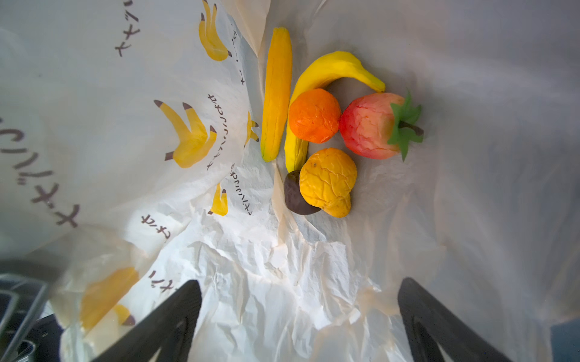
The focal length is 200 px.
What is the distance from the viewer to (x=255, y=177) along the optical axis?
12.34 inches

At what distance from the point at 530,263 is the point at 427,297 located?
13.2cm

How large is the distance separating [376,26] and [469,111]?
0.345ft

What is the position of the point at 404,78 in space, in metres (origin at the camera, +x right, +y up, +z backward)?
(0.093, 0.078, -0.177)

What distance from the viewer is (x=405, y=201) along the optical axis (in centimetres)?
20.0

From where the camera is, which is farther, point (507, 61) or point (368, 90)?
point (368, 90)

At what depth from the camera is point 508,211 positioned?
144 mm

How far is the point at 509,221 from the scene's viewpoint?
0.474 ft

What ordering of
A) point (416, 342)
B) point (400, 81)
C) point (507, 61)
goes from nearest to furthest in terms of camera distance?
point (416, 342)
point (507, 61)
point (400, 81)

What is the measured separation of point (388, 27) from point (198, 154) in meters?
0.196

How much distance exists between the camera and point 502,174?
0.465 feet

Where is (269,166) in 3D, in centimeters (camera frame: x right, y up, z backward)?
(-4.5, 1.2, -33.6)

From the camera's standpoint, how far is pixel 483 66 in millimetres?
136

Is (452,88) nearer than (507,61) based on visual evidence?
No

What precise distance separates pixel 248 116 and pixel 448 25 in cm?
23.0

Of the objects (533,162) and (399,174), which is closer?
(533,162)

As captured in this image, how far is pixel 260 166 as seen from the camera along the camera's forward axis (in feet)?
1.066

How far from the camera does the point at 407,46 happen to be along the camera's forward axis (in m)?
0.169

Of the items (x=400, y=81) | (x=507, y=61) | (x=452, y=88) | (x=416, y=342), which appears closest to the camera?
(x=416, y=342)

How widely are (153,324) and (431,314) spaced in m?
0.092

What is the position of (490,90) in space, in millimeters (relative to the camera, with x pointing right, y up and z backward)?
(130, 53, -136)

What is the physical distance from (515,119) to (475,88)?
30 mm

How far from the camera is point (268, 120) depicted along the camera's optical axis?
29.2cm
